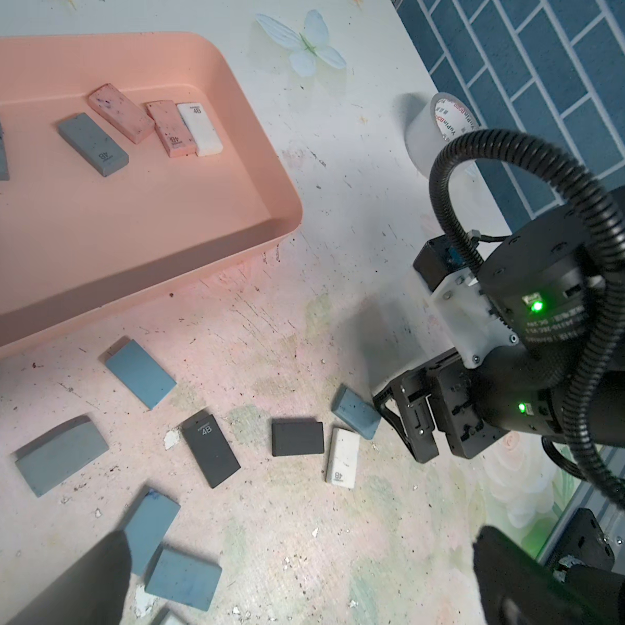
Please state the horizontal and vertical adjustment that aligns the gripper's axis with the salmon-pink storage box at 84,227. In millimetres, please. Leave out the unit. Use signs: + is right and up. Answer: (-164, 37)
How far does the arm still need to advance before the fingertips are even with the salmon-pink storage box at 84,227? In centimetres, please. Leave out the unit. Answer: 20.8
